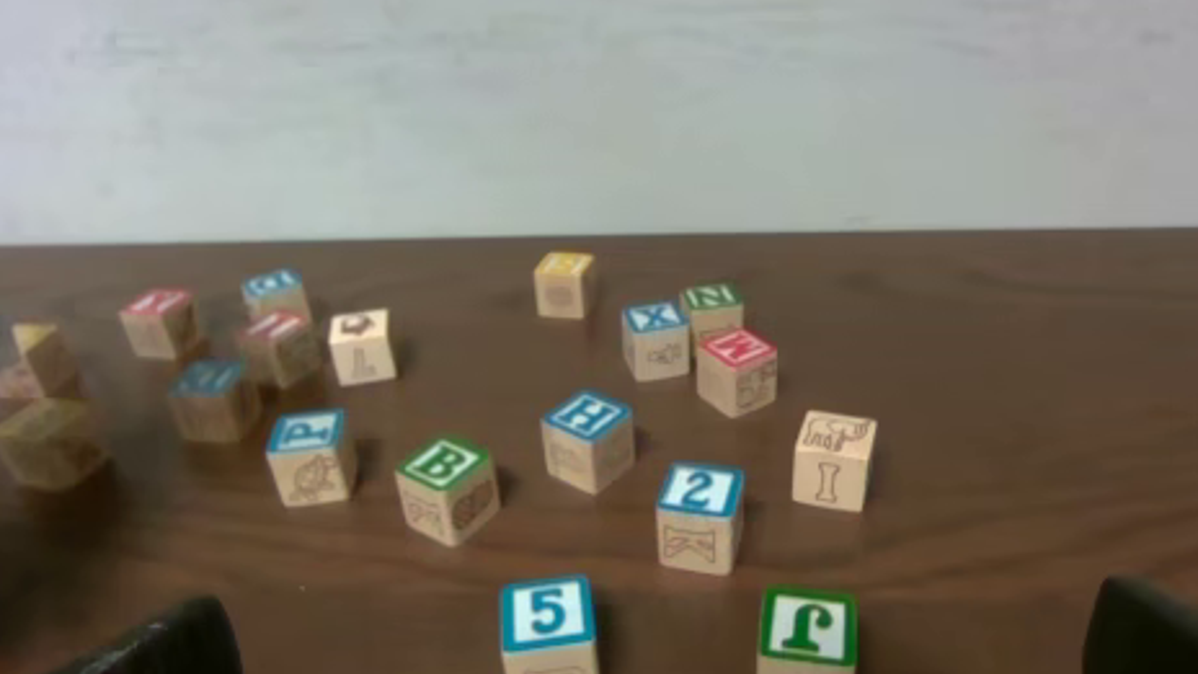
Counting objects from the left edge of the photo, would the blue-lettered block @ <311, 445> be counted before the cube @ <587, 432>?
yes
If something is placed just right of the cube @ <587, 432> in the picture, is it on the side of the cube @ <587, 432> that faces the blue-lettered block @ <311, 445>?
no
